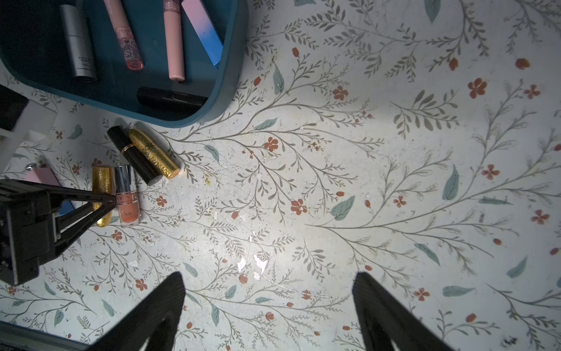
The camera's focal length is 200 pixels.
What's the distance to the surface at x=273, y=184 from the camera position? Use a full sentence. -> The camera depth at the surface at x=273, y=184 is 236mm.
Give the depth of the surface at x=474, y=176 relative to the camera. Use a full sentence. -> Looking through the camera, the surface at x=474, y=176 is about 202mm away.
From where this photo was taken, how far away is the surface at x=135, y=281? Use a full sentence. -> In camera coordinates, the surface at x=135, y=281 has a depth of 282mm.
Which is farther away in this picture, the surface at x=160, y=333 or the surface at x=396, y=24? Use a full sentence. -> When the surface at x=160, y=333 and the surface at x=396, y=24 are compared by camera distance, the farther is the surface at x=396, y=24.
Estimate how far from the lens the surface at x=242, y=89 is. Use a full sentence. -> The camera depth at the surface at x=242, y=89 is 229mm.
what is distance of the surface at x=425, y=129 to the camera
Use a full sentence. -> Relative to the camera, the surface at x=425, y=129 sits at a depth of 204mm.
